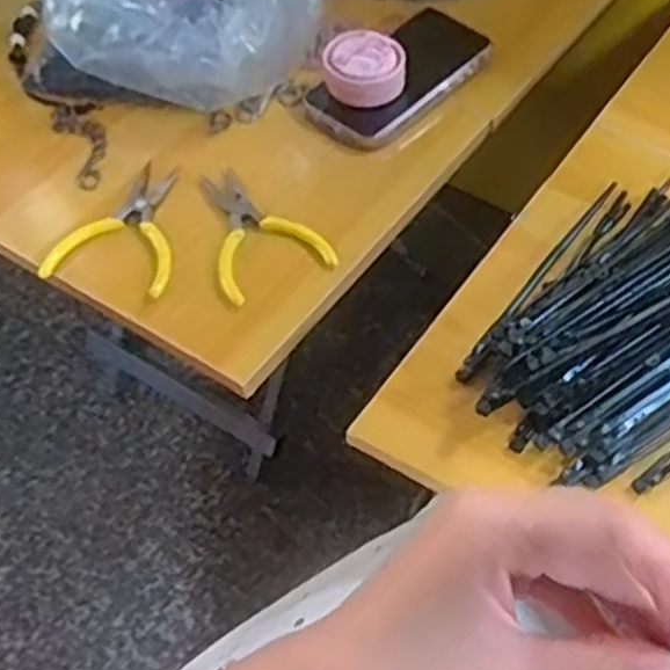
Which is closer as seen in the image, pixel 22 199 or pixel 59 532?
pixel 22 199

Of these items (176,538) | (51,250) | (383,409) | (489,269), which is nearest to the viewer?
(383,409)

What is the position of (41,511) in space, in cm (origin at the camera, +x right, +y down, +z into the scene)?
(-33.7, 21.0, 103.6)

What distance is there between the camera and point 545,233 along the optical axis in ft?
1.76

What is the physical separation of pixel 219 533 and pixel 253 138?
0.51m

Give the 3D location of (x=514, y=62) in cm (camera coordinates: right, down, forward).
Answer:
(14.7, -21.8, 69.7)

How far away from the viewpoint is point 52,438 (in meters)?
1.09

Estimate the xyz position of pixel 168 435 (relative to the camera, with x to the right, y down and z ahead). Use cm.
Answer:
(-19.9, 12.7, 107.6)

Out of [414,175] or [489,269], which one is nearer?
[489,269]

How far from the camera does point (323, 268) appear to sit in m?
0.58

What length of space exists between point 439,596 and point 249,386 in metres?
0.31

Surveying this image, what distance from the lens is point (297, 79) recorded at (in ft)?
2.24

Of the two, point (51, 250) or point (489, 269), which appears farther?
point (51, 250)

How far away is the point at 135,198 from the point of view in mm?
621

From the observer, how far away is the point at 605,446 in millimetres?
434

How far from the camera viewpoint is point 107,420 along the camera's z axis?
1096 mm

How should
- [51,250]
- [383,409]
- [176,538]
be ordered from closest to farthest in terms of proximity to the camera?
1. [383,409]
2. [51,250]
3. [176,538]

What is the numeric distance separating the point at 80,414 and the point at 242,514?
25.0 centimetres

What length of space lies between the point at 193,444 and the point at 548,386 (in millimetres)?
687

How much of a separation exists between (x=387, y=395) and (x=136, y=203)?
9.54 inches

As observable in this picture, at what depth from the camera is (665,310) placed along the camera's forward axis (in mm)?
475

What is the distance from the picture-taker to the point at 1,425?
43.36 inches

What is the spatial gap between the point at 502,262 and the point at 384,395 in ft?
0.40
